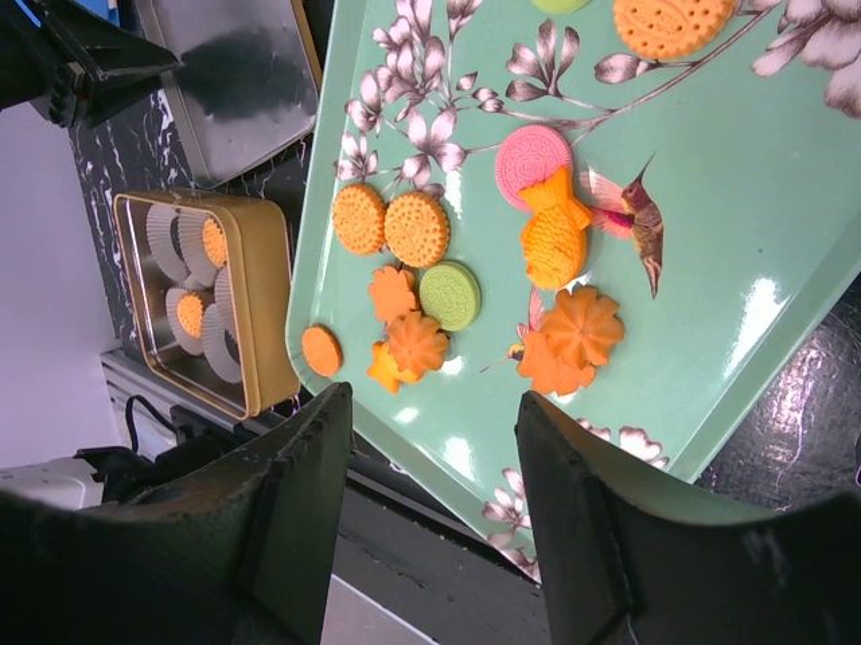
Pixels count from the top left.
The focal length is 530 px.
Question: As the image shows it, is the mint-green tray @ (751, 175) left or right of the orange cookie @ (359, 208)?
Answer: right

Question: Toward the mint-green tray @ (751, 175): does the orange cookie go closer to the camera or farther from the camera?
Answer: closer

